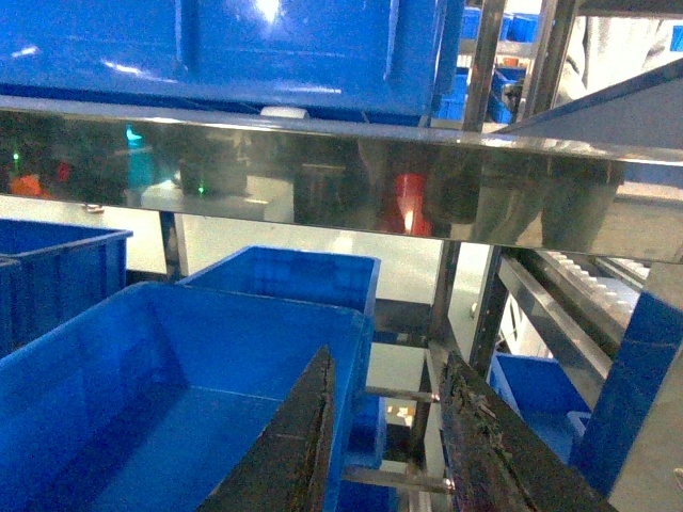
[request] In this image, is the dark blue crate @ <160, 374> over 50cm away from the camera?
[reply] yes
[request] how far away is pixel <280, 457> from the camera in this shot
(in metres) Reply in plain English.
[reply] Pixel <280, 457> is at a depth of 0.067m.
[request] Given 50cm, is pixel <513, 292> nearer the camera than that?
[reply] no
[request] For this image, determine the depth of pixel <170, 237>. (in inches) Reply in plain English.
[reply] Pixel <170, 237> sits 40.0in from the camera.
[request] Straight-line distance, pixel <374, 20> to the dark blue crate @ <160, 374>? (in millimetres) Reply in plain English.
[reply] The distance from pixel <374, 20> to the dark blue crate @ <160, 374> is 595mm.
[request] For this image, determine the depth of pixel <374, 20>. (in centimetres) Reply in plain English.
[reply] Pixel <374, 20> is at a depth of 19.4cm.
